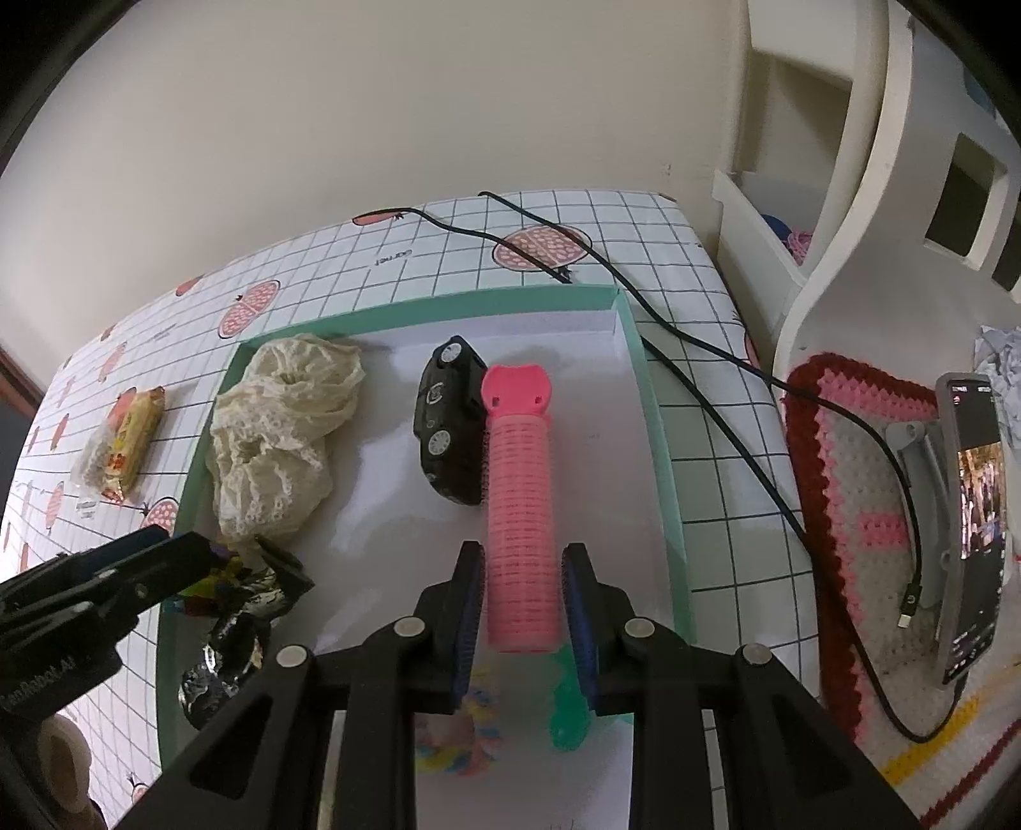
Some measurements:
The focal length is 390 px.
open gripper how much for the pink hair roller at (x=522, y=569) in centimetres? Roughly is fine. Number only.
2

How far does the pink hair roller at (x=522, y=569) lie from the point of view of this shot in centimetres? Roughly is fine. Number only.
11

